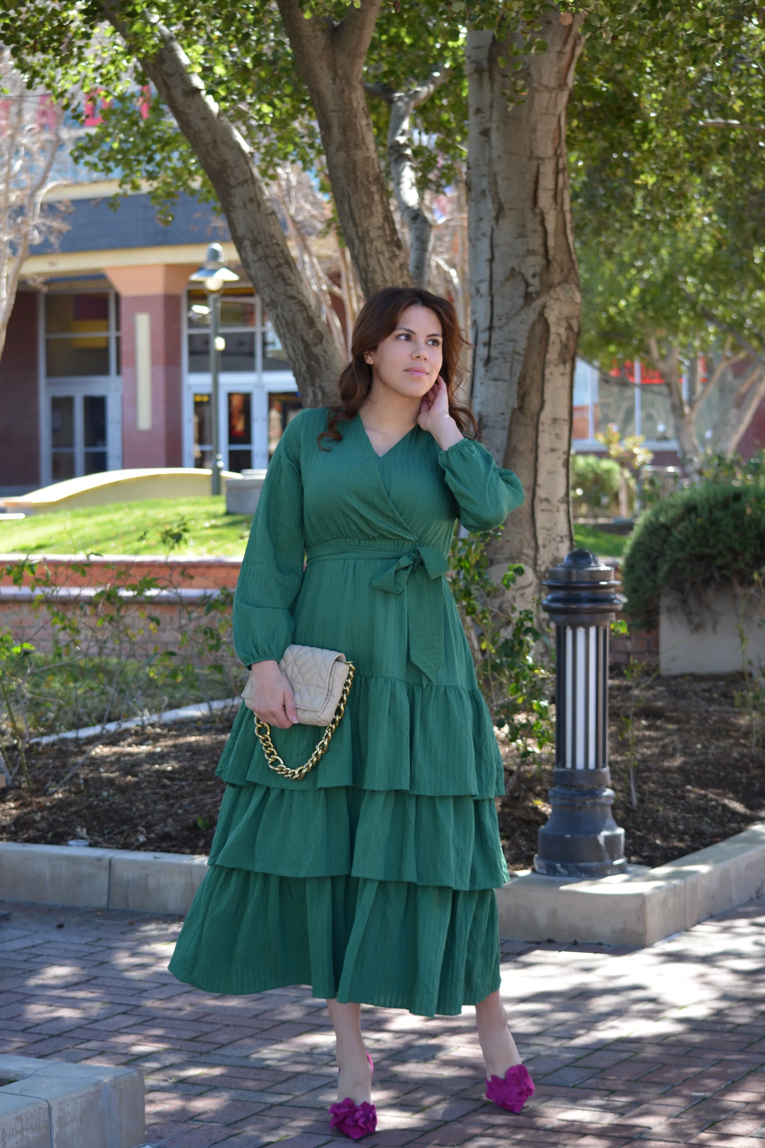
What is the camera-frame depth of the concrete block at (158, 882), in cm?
523.4
